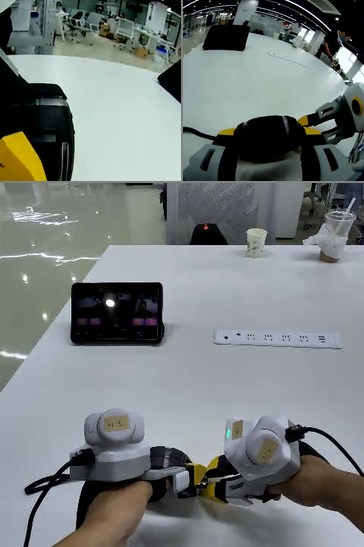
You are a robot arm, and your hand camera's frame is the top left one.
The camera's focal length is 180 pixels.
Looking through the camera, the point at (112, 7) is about 525.8 cm away.
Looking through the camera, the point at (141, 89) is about 40.2 cm away.
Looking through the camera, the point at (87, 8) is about 525.1 cm away.
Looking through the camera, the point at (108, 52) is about 365.0 cm away.
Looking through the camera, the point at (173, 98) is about 43.1 cm away.
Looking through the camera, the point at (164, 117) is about 31.7 cm away.
